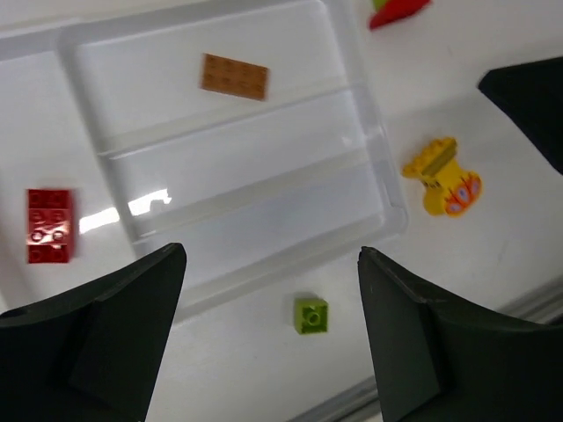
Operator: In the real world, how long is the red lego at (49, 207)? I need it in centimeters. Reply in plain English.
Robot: Taking its longest dimension, the red lego at (49, 207) measures about 6.1 cm.
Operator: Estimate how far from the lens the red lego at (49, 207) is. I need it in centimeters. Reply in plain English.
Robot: The z-distance from the camera to the red lego at (49, 207) is 28.9 cm.
